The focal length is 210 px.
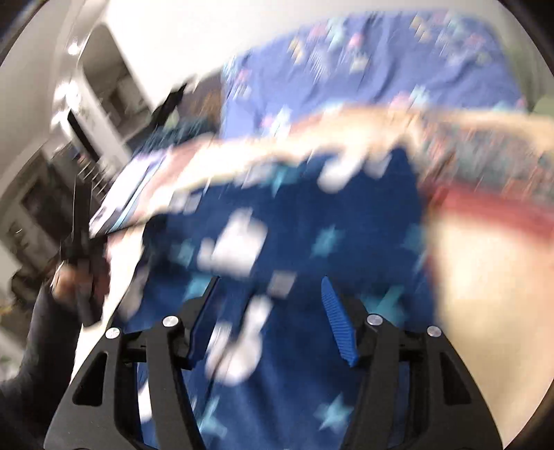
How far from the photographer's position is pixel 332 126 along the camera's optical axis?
53.0cm

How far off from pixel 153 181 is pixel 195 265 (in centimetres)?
62.9

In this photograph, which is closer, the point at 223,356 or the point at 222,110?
the point at 223,356

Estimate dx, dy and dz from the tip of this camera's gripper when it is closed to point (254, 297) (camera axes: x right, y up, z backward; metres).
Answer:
(-0.022, -0.039, -0.084)

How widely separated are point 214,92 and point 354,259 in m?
1.217

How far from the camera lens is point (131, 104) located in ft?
9.034

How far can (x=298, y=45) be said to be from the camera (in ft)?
2.342

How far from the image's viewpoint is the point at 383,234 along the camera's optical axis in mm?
198

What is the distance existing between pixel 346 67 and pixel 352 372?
982mm

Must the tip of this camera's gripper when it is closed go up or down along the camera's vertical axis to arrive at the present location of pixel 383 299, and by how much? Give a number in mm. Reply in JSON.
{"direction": "down", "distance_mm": 28}

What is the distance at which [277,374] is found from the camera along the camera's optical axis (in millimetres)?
150

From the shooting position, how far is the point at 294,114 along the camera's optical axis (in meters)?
0.859

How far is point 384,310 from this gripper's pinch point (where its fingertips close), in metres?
0.101

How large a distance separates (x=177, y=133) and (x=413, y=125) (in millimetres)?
1169

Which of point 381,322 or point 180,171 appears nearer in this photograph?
point 381,322

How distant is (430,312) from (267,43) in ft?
4.126

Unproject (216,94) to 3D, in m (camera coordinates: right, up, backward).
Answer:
(-0.331, 0.750, -1.015)

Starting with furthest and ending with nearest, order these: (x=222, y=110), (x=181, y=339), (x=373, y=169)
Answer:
(x=222, y=110)
(x=373, y=169)
(x=181, y=339)

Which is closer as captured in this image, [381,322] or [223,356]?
[381,322]

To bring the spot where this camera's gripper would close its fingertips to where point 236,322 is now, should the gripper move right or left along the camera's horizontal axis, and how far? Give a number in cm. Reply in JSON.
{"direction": "left", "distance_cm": 4.0}

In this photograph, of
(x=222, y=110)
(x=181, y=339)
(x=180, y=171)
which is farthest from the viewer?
(x=222, y=110)

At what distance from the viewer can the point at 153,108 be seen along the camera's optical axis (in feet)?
4.889

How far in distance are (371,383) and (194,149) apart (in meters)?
0.918

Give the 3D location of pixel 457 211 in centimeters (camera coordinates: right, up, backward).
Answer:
(20.5, 1.6, -17.2)

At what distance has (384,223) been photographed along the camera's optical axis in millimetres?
204

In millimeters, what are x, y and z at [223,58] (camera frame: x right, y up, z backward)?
(-308, 1017, -970)

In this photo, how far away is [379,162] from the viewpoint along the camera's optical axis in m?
0.251
